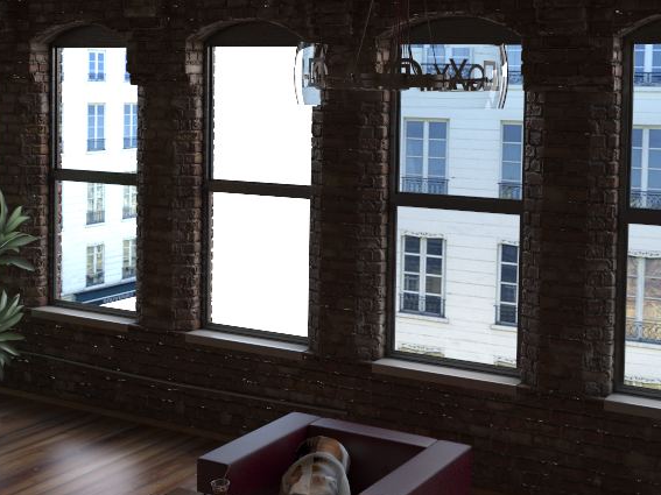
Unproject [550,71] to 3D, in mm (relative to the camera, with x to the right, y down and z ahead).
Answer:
(1230, -978, 5653)

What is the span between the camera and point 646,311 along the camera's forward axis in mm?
5768

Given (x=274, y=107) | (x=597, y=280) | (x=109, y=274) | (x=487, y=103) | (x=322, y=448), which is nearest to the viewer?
(x=487, y=103)

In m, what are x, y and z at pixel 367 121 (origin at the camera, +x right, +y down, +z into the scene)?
(0.23, -0.78, 6.37)

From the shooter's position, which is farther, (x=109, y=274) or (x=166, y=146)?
(x=109, y=274)

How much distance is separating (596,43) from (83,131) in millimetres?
4048

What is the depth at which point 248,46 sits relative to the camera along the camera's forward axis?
22.8 ft

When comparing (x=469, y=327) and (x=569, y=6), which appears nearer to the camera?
(x=569, y=6)

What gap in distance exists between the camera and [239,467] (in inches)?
202

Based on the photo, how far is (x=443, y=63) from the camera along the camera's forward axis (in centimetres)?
346

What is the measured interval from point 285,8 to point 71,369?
10.5ft

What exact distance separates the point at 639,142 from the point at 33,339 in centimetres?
479

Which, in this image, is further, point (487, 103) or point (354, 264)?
point (354, 264)

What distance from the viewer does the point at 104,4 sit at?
7.26 metres

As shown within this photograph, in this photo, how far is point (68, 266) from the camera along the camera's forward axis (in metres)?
8.02

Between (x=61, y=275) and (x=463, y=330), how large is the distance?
3346 millimetres

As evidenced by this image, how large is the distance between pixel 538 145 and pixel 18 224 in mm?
3840

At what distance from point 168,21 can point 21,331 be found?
2748 mm

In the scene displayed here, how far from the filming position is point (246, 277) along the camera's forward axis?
7165 millimetres

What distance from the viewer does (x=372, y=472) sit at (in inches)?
213

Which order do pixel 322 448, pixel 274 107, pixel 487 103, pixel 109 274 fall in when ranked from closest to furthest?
1. pixel 487 103
2. pixel 322 448
3. pixel 274 107
4. pixel 109 274

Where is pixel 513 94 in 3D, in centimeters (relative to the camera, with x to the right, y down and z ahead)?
(109, -90, 603)

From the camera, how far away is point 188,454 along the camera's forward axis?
6919 mm
